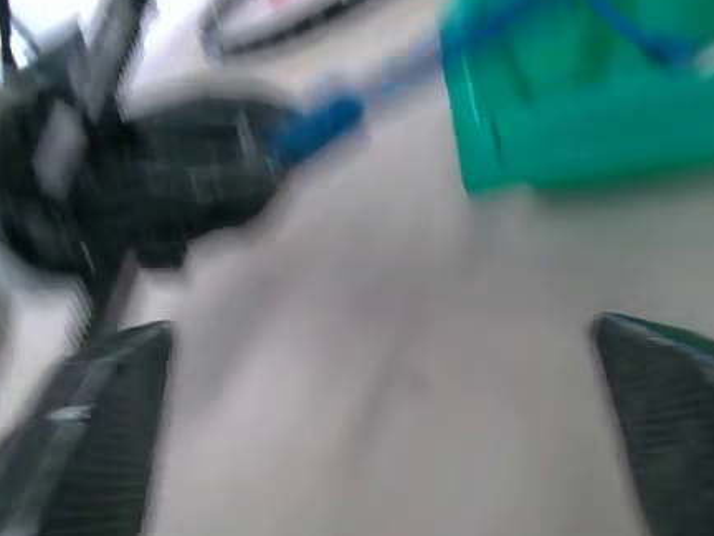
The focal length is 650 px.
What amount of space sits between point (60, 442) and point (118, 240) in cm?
12.3

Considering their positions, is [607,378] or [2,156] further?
[2,156]

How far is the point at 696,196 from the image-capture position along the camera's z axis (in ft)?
0.676

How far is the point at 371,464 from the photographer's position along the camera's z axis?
206mm

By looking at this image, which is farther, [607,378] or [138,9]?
[138,9]

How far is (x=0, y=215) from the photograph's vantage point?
0.172 meters

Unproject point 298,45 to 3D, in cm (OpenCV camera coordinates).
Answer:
(-4.3, -16.4, 47.9)

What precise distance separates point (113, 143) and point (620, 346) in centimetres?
14.2

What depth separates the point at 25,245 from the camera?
17.3 centimetres

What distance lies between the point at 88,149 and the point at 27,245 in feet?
0.103

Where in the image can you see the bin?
(627, 119)

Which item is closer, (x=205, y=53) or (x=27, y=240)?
(x=27, y=240)

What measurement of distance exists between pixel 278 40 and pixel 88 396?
47.7 centimetres

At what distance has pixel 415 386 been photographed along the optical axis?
0.217 metres

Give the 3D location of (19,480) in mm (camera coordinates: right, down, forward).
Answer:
(-32, 20, 60)

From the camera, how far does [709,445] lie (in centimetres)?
7.5

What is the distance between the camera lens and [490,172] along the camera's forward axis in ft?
0.749

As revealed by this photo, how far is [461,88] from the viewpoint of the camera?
0.703 ft
